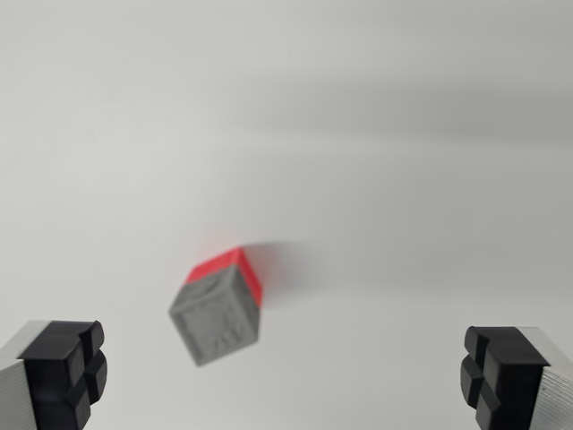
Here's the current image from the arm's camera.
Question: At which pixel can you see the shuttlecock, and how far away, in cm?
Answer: I can't answer that: there isn't a shuttlecock in the photo.

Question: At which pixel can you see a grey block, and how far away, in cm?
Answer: (x=216, y=320), 36 cm

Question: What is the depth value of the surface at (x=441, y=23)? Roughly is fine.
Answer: 41 cm, roughly.

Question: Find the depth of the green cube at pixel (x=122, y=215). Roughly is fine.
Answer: I don't see any green cube in this image.

